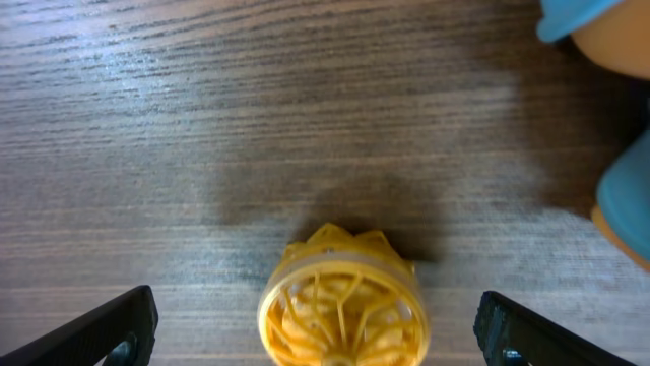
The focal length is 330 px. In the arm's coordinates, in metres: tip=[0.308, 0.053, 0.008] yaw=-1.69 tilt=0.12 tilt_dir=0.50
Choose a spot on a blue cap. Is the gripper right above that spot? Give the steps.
Blue cap: at (561, 21)
Going straight down, the gripper lands at: (321, 303)
Offset right in the image ≈ 0.049 m
Offset up in the image ≈ 0.072 m
Image right, in the arm's axes = (cos(yaw), sin(yaw)) = (cos(-1.69), sin(-1.69)) = (-0.119, -0.993)
Image up, in the arm's axes = (-sin(yaw), cos(yaw)) = (0.993, -0.119)
Move = offset right × image right + offset up × image up = 0.049 × (-0.119, -0.993) + 0.072 × (0.993, -0.119) = (0.066, -0.057) m
New position = tip + move = (0.308, 0.053) + (0.066, -0.057) = (0.374, -0.004) m
Distance to move = √(0.066² + (-0.057)²) = 0.087 m
Lined up (within 0.02 m)? 0.087 ≥ 0.02, so no
